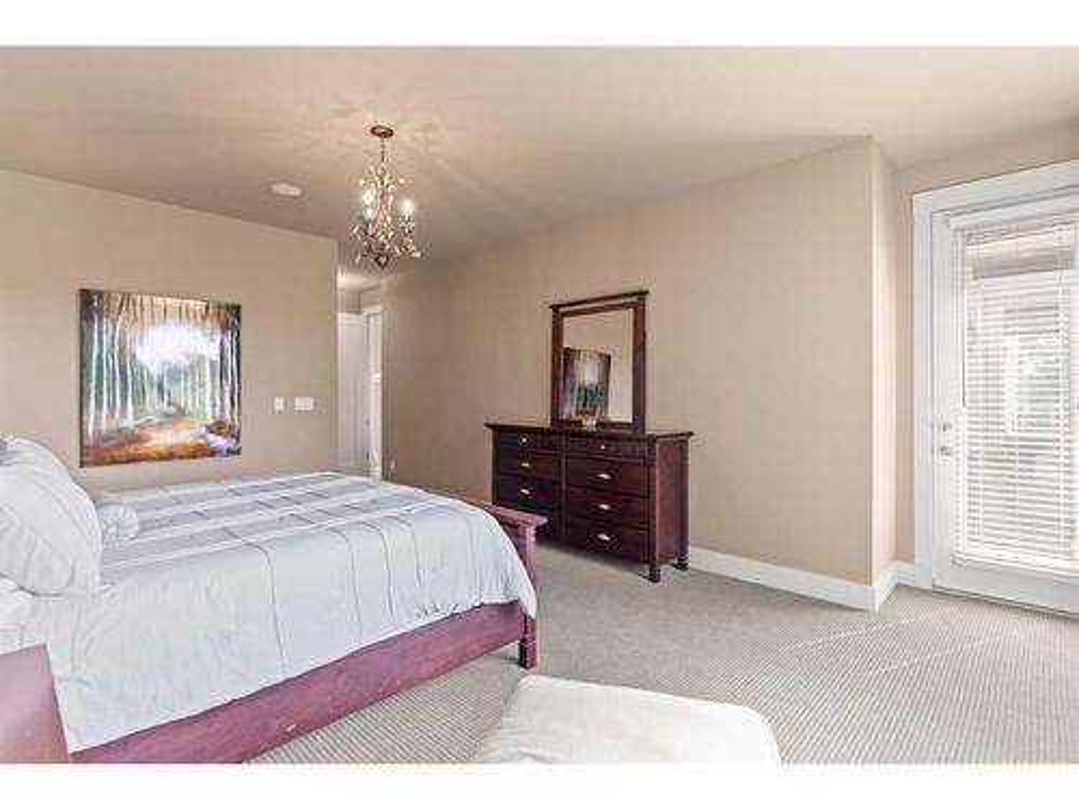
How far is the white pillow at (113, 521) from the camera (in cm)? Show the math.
Endpoints: (104, 494), (117, 542)
Physical span: about 17.5 cm
Span in the image = sqrt((117 - 104)^2 + (542 - 494)^2) = 50 px
Focal length: about 550 px
Distance from the camera = focal length * physical span / span in the image = 550 * 17.5 / 50 = 192.5 cm
